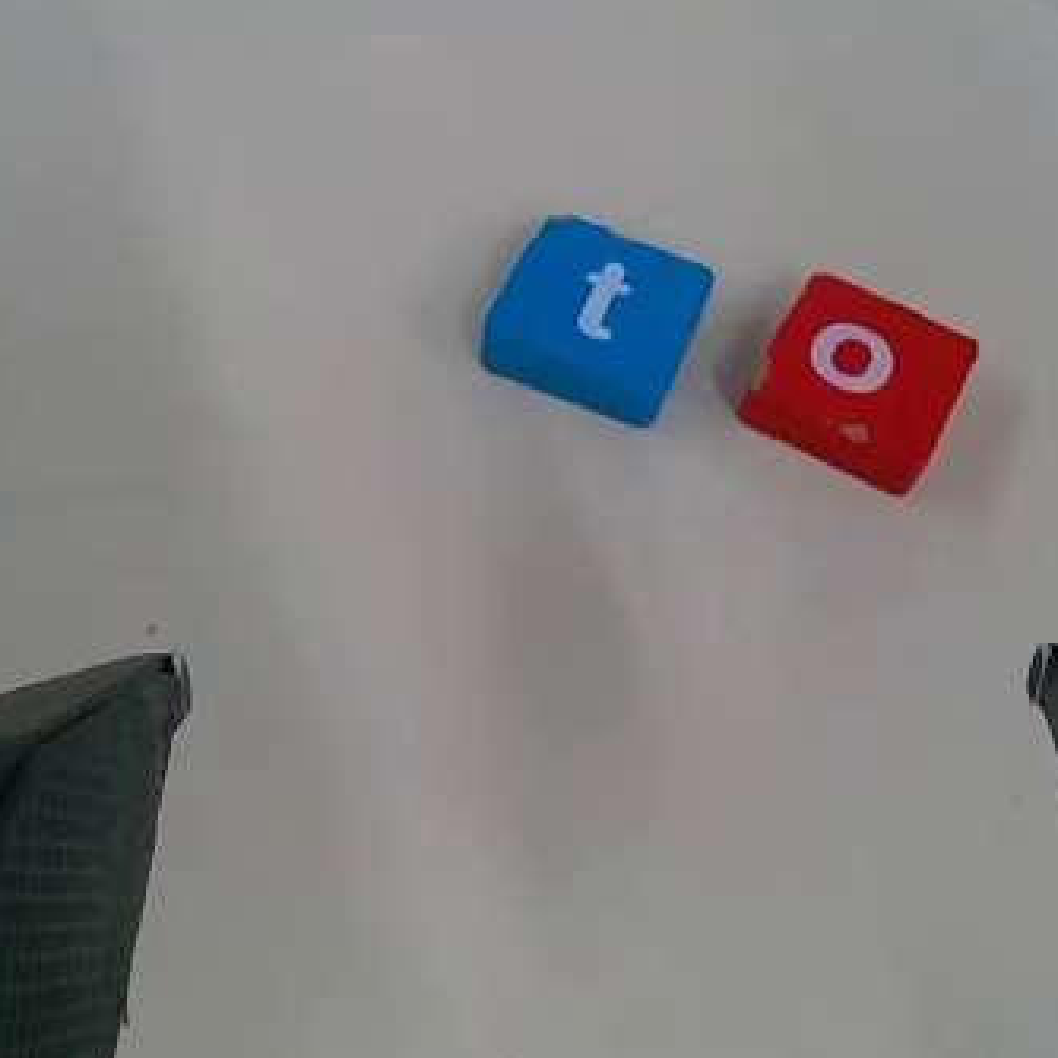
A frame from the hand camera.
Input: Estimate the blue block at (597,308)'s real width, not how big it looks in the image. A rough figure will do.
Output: ~3 centimetres
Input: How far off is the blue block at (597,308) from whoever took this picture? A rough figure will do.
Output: ~22 centimetres
